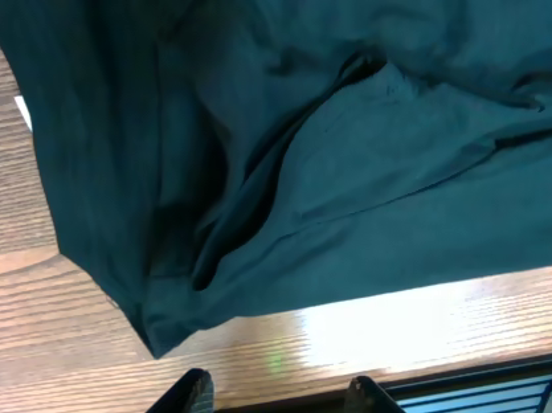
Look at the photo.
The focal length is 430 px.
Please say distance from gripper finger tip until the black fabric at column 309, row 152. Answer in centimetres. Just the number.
14.9

